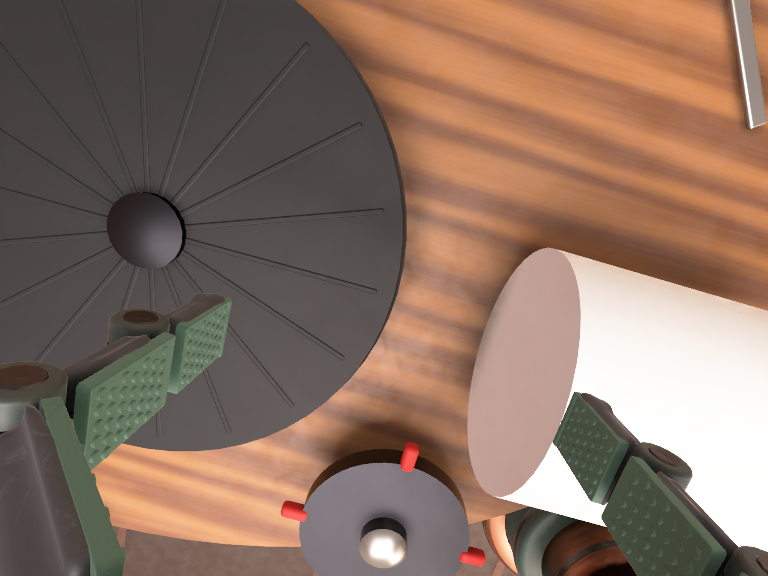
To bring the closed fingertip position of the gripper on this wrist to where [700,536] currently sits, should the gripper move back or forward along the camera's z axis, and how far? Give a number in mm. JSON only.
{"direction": "back", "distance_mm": 68}

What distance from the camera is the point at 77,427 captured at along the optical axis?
3.65 inches

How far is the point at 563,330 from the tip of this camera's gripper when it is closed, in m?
0.182

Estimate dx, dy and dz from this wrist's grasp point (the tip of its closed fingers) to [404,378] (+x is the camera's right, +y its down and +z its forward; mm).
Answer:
(19, 76, 338)

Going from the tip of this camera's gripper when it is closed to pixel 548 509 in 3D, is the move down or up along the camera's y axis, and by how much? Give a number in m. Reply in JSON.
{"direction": "down", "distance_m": 0.137}

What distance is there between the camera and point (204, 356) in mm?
148

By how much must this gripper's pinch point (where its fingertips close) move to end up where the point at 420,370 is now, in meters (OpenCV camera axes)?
(0.038, 0.065, 0.335)

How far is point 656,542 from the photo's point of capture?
0.110m

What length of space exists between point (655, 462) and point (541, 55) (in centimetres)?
41.1

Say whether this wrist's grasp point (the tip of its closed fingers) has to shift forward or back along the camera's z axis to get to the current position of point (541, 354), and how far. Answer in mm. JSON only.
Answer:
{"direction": "forward", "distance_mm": 157}

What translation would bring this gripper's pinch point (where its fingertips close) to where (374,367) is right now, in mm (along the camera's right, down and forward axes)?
(-17, 62, 336)

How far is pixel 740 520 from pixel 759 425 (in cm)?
7.0

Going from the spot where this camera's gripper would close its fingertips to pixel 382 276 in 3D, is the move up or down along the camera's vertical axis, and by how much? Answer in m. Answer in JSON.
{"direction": "up", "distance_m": 0.044}

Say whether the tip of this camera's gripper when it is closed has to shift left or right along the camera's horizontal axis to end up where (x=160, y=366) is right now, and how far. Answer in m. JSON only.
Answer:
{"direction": "left", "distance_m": 0.068}

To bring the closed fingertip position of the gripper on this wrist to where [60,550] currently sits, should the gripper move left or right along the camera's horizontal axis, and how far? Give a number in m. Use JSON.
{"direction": "left", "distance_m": 0.051}

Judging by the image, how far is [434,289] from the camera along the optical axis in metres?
0.477

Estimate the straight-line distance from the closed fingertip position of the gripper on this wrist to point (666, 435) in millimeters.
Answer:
215

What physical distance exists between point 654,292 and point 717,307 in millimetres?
54

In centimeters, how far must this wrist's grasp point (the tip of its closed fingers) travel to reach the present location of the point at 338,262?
23.6

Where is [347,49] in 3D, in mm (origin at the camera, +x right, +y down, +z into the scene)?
(-37, -239, 419)
